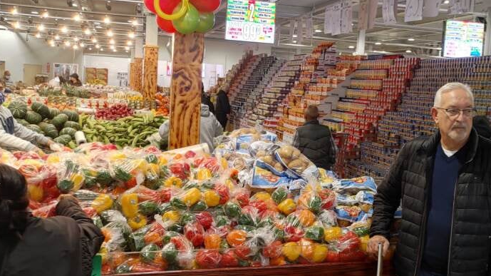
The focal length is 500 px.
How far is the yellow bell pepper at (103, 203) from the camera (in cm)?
269.7
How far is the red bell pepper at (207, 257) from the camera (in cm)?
251.4
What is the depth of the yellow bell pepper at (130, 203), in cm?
275.0
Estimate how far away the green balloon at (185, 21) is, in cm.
481.6
